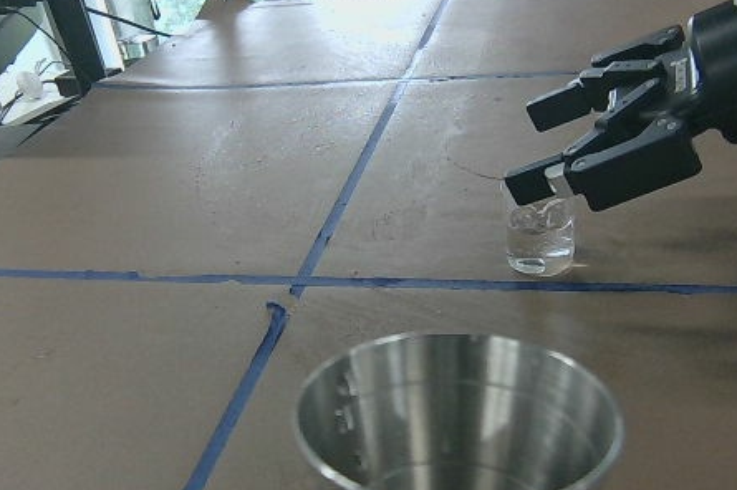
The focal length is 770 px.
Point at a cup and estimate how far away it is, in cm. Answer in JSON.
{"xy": [540, 230], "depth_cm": 50.2}
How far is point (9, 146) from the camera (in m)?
0.929
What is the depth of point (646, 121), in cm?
41.4
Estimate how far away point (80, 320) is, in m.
0.539
